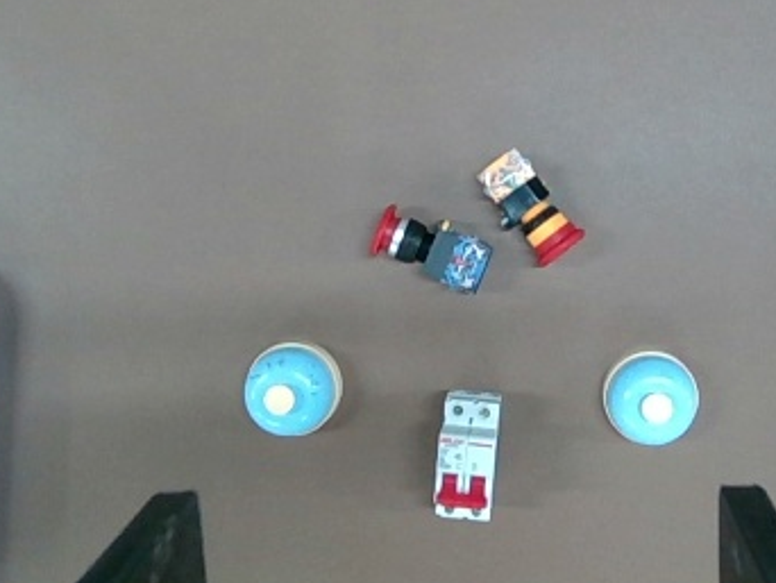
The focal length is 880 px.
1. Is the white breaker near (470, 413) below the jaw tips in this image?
No.
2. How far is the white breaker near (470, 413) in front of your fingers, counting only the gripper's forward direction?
39.1 cm.
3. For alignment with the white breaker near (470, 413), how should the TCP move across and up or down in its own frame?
Left: 1.6 cm / down: 13.4 cm.
